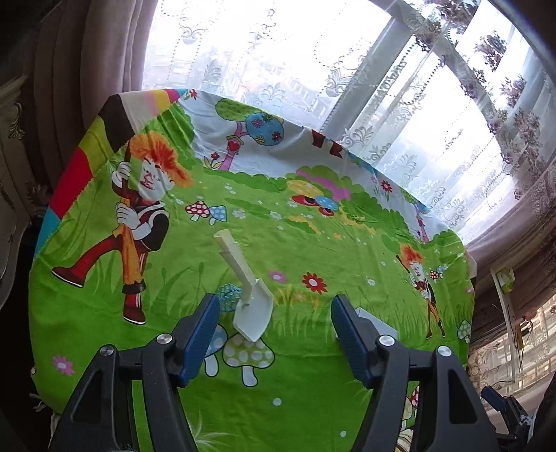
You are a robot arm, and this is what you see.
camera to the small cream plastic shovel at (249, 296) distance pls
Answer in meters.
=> The camera is 0.206 m from the small cream plastic shovel at (249, 296).
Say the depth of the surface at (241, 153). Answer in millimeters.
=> Estimated at 419 mm.
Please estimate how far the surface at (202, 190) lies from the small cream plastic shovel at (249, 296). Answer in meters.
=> Estimated: 0.198 m.
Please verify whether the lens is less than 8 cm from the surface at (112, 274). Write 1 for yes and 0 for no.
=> 0
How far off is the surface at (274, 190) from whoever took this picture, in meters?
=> 0.393 m or so.
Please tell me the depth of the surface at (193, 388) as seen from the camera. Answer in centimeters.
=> 16.5 cm, roughly.
